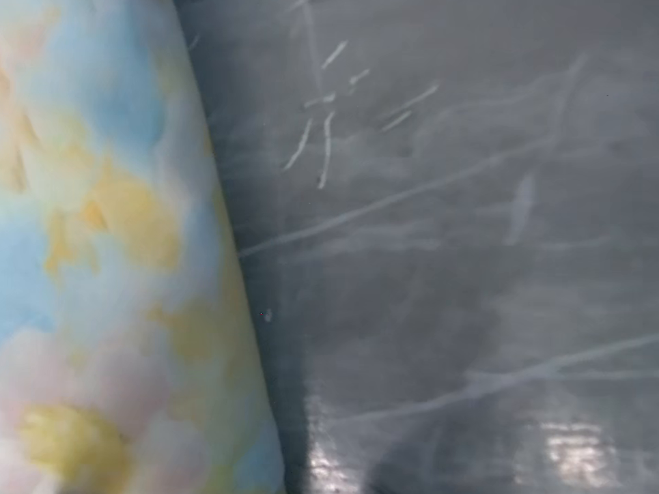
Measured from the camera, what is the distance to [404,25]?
0.087 m

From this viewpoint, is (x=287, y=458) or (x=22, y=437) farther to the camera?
(x=287, y=458)

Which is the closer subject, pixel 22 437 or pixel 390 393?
pixel 22 437

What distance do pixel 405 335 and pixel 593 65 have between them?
0.165 feet

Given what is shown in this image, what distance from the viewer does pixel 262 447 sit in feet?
0.308

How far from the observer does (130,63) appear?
0.212 ft

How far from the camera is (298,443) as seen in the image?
103 mm

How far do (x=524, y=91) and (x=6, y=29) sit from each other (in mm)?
80

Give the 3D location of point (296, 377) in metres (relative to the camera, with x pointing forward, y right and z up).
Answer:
(0.100, -0.008, -0.027)

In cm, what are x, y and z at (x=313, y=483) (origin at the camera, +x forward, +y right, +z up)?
(10.4, -0.4, -5.0)

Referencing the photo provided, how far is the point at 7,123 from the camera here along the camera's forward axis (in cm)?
5.8

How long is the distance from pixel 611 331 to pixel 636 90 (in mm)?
36

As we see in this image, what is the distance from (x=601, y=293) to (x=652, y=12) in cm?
4.0

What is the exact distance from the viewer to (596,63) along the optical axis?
0.085 m

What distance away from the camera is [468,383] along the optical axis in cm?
9.6

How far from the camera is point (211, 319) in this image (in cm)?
8.2

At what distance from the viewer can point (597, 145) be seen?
0.087m

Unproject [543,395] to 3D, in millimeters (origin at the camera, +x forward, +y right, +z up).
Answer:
(95, 37, -26)

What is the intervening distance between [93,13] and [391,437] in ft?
0.297

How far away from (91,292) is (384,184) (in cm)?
5.6

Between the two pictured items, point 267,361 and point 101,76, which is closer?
point 101,76
